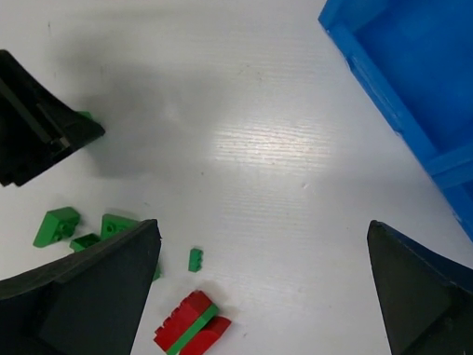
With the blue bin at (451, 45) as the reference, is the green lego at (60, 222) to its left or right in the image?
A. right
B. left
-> B.
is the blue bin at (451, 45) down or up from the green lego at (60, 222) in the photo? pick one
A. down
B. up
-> B.
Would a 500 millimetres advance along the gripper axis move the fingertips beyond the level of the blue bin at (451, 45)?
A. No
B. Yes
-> B.
